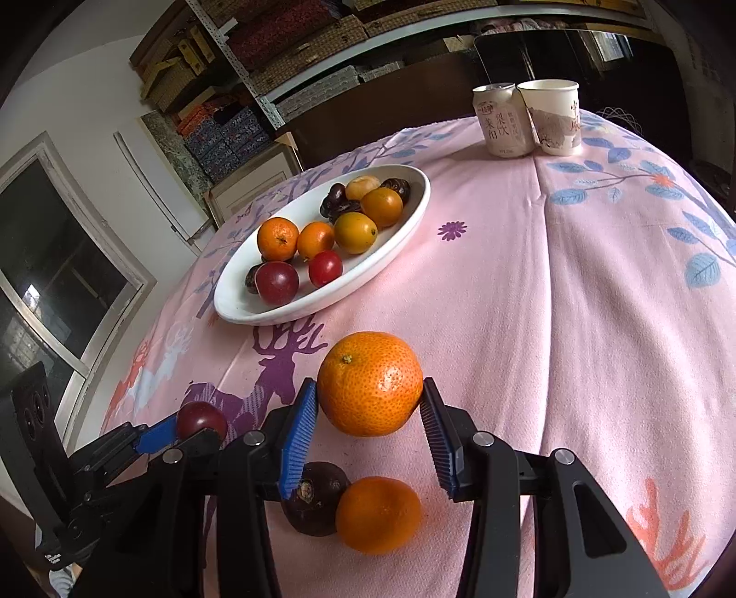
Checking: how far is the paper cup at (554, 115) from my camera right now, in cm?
19.0
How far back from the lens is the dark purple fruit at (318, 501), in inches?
4.4
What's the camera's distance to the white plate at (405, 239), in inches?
8.0
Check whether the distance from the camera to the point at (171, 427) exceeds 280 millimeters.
no
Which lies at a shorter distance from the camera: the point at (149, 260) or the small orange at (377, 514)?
small orange at (377, 514)
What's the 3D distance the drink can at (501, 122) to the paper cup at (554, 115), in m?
0.066
